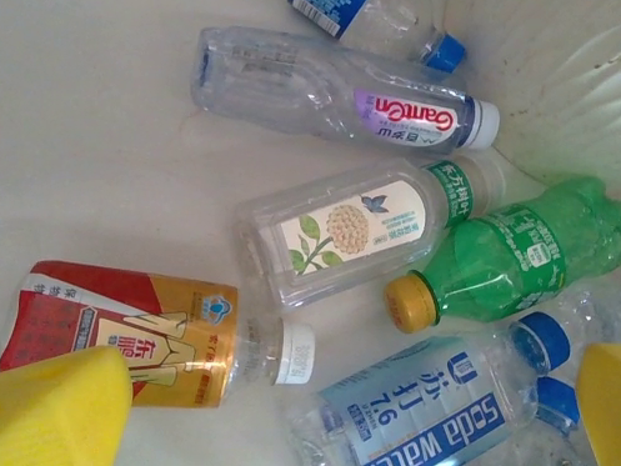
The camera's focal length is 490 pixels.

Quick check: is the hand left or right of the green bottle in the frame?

Left.

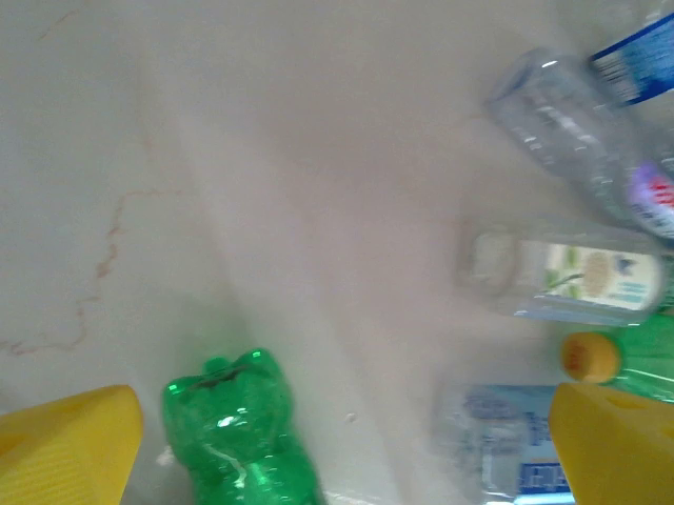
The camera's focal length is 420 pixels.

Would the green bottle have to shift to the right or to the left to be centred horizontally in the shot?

Right.

